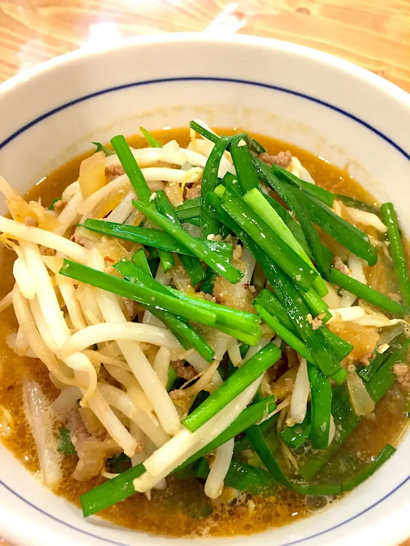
Q: how long is the chopped chive located at (127,477)
Tell me briefly.
A: Probably 6.0 cm.
